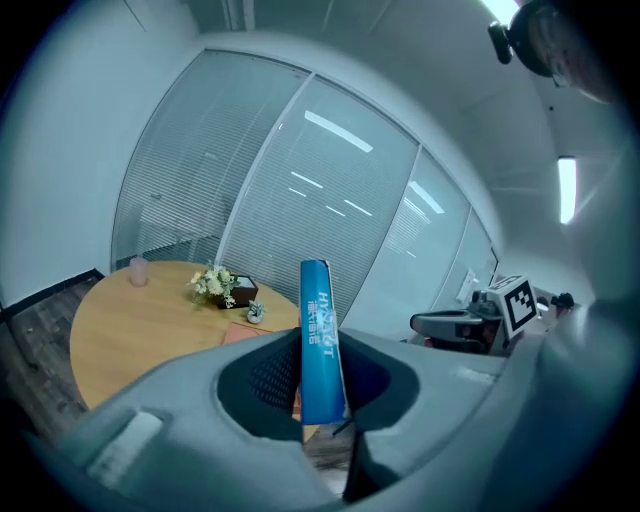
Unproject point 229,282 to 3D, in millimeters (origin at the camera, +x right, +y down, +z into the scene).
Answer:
(-376, 116, 578)

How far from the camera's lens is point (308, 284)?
10.7 centimetres

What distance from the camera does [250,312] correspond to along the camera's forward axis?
0.568 metres

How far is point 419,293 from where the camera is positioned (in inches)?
56.98

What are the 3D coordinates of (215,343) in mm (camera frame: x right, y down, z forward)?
(-346, 298, 406)

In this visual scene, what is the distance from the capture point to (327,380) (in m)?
0.077

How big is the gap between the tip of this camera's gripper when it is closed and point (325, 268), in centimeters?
4.3

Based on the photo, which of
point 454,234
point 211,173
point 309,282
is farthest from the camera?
point 454,234

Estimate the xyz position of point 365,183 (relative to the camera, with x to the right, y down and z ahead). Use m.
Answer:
(0.355, -0.545, 1.059)

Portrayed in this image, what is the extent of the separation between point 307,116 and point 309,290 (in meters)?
1.268

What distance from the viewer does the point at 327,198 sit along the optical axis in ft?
3.367

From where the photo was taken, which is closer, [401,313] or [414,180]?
[414,180]

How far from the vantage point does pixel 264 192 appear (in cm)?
92.6

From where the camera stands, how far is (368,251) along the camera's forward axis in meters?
1.187

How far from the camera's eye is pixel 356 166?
39.98 inches

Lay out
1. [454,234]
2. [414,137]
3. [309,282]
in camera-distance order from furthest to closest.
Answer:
[454,234]
[414,137]
[309,282]

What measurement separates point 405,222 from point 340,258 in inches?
26.72

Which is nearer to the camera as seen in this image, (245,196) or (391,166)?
(245,196)

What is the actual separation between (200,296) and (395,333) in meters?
1.816

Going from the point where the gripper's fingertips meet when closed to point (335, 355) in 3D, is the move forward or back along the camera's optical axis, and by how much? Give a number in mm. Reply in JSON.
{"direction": "back", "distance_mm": 23}

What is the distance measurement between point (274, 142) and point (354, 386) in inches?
47.03

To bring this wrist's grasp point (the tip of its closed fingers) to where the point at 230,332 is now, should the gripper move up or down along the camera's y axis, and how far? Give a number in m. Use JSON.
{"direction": "down", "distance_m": 0.192}

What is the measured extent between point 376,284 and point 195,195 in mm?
1569

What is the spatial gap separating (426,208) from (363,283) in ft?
3.135

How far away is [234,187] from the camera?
87.6cm

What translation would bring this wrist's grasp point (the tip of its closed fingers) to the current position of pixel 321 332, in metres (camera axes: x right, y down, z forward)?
(-0.006, -0.004, -0.020)

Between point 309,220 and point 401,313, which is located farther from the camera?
point 401,313
